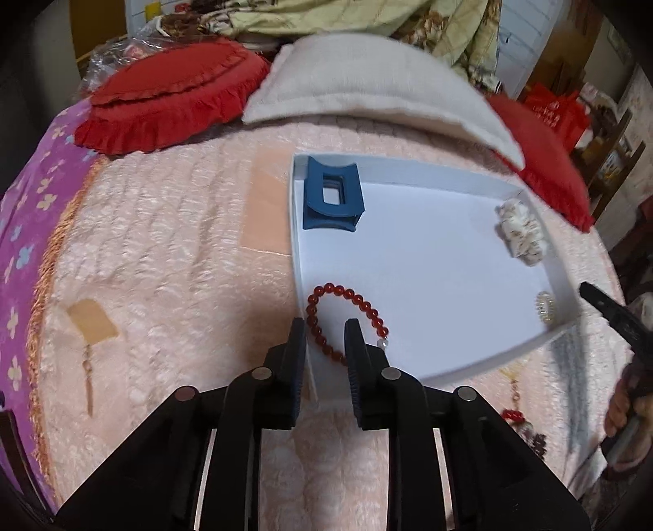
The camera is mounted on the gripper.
**Can you tell how far the spot at (276, 245) is from the camera? A rough figure will do. Spell it out.**
two hundred two millimetres

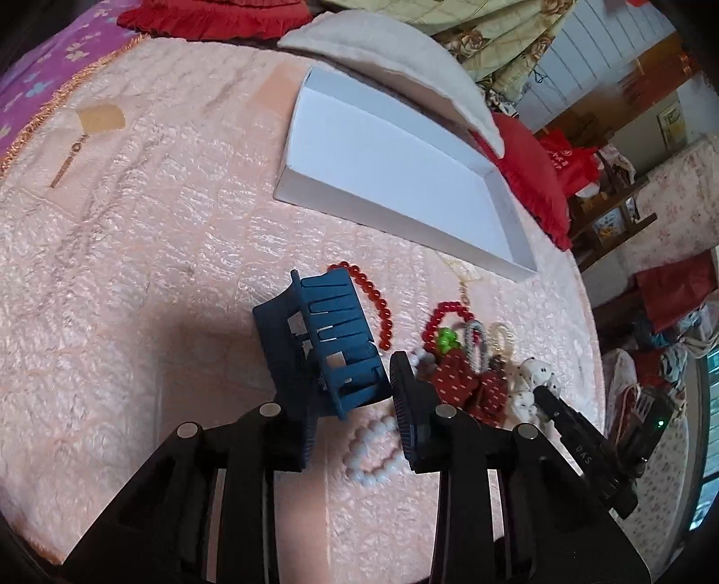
**Can you tell how far the spot at (449, 334) is from the camera? A rough figure will do. Spell it out.**
two hundred twenty-two millimetres

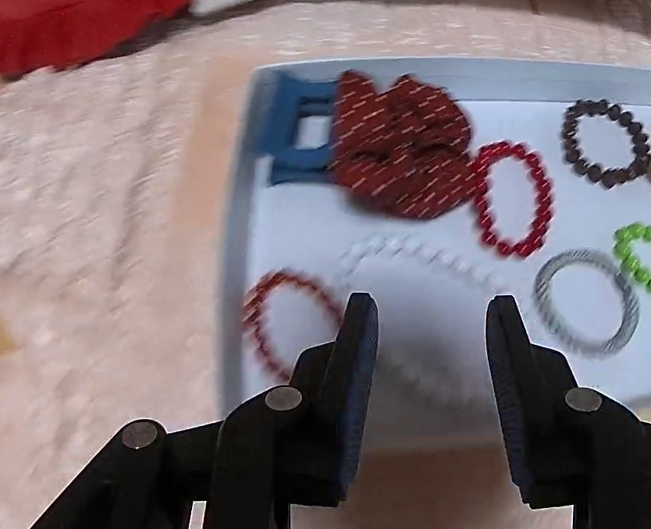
**Can you tell how far the spot at (347, 129) is from the camera? A rough figure will do. Spell it out.**
two hundred twenty-three millimetres

